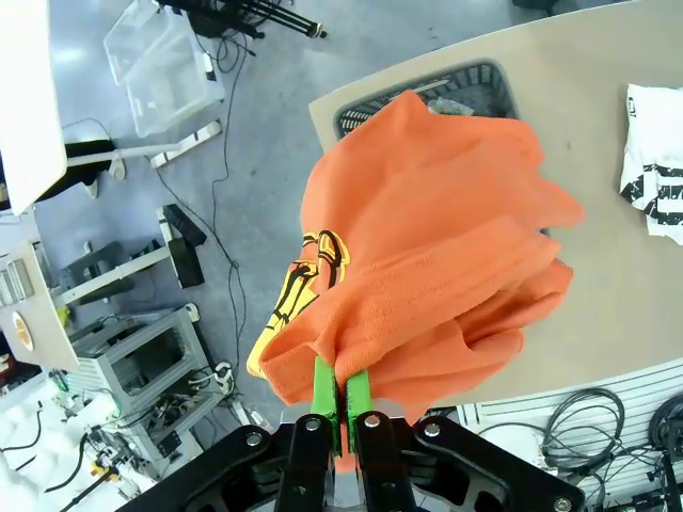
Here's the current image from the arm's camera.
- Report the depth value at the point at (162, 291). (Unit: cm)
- 218.9 cm.
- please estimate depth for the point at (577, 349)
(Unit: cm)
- 55.1 cm.
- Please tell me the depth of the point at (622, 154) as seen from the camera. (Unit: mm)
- 439 mm.
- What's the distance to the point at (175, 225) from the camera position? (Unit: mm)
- 1893 mm.
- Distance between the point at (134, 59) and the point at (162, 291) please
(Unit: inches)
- 54.3 in.
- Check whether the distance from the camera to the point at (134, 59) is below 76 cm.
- Nope.
